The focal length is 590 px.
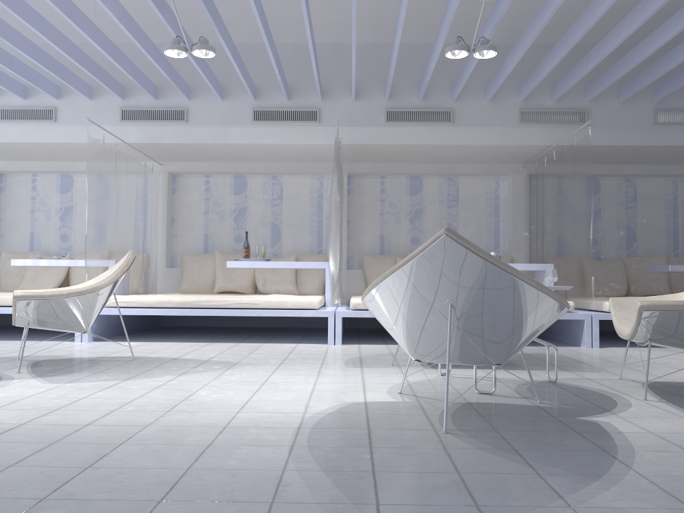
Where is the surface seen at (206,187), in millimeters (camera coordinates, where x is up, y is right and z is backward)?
(869, -1701, -7447)

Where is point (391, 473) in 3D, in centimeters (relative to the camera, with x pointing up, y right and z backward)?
(-62, 14, -169)

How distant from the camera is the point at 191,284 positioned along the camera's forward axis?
276 inches

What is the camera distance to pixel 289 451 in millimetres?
1903

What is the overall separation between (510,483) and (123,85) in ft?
19.6

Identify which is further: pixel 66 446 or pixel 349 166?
pixel 349 166

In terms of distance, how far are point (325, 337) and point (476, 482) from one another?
426 cm

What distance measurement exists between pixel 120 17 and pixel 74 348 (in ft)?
8.44

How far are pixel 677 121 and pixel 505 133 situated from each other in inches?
70.6

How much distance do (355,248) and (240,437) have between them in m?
5.39

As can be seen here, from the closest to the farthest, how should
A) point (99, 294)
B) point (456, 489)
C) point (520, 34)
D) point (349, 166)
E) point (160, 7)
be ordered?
point (456, 489), point (99, 294), point (160, 7), point (520, 34), point (349, 166)

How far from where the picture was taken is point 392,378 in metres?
3.38

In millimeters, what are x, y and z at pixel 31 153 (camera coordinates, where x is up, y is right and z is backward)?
(1190, -3585, -6830)

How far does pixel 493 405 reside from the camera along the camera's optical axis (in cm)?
264

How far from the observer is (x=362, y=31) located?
5966mm

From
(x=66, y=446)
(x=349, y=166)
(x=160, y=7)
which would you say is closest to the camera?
(x=66, y=446)

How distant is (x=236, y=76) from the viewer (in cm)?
628

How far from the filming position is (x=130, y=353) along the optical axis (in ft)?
14.5

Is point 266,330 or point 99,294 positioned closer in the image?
point 99,294

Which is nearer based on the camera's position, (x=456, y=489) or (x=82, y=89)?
(x=456, y=489)

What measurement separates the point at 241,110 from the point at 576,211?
3506mm

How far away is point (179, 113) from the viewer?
6.26m

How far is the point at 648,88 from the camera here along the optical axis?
6.20 metres
